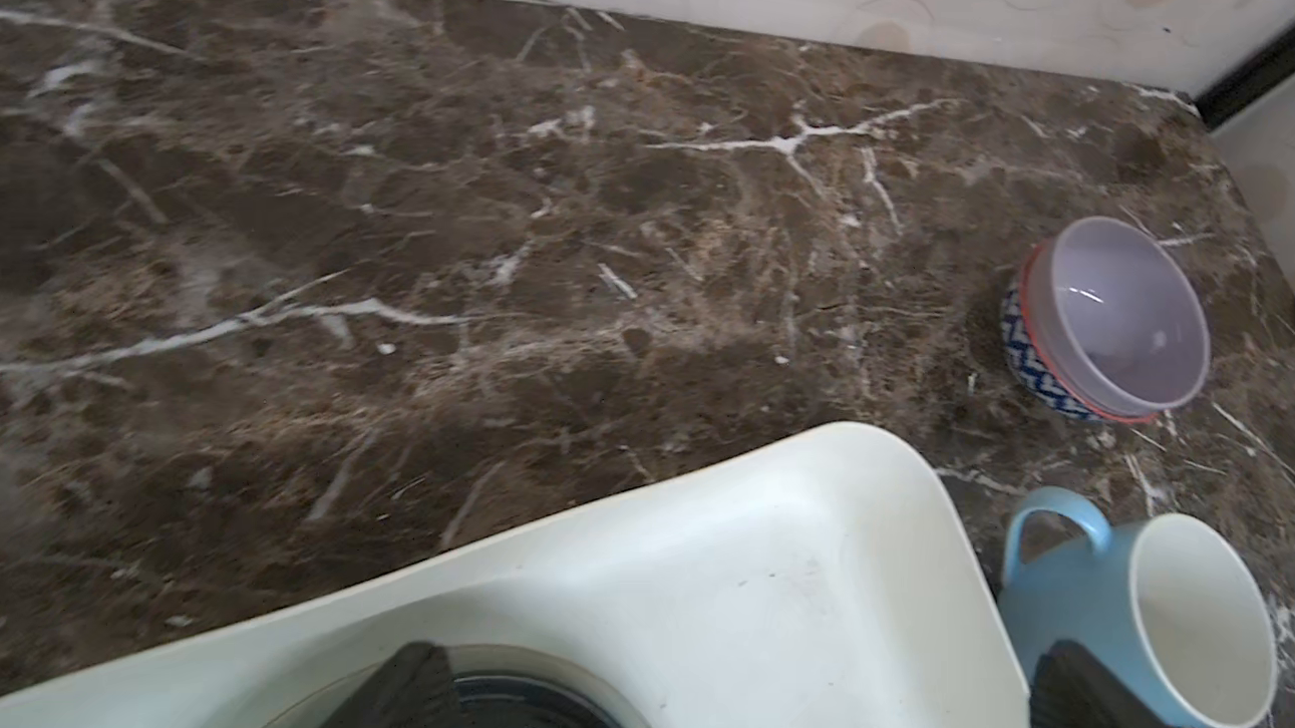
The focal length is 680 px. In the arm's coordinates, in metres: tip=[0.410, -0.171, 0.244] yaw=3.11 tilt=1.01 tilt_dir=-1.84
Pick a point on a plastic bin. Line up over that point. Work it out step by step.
Plastic bin: pixel (776, 584)
Going straight down, the gripper lands at: (556, 695)
Gap right in the picture ≈ 0.110 m
Gap up in the picture ≈ 0.044 m
Picture right, in the arm's axes = (cos(yaw), sin(yaw)) = (cos(3.11), sin(3.11)) = (-1.000, 0.032)
Picture up, in the arm's axes = (-sin(yaw), cos(yaw)) = (-0.032, -1.000)
Move = gap right × picture right + gap up × picture up = 0.110 × (-1.000, 0.032) + 0.044 × (-0.032, -1.000) = (-0.111, -0.040) m
Goal = tip + move = (0.410, -0.171) + (-0.111, -0.040) = (0.299, -0.211) m
Distance to move = √((-0.111)² + (-0.040)²) = 0.118 m
Lined up to begin with (within 0.02 m)? 0.118 ≥ 0.02, so no
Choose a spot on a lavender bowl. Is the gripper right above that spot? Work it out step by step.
Lavender bowl: pixel (1125, 313)
Going straight down, the gripper lands at: (556, 695)
Gap right in the picture ≈ 0.344 m
Gap up in the picture ≈ 0.203 m
Picture right, in the arm's axes = (cos(yaw), sin(yaw)) = (cos(3.11), sin(3.11)) = (-1.000, 0.032)
Picture up, in the arm's axes = (-sin(yaw), cos(yaw)) = (-0.032, -1.000)
Move = gap right × picture right + gap up × picture up = 0.344 × (-1.000, 0.032) + 0.203 × (-0.032, -1.000) = (-0.350, -0.192) m
Goal = tip + move = (0.410, -0.171) + (-0.350, -0.192) = (0.060, -0.363) m
Distance to move = √((-0.350)² + (-0.192)²) = 0.399 m
Lined up (within 0.02 m)? 0.399 ≥ 0.02, so no
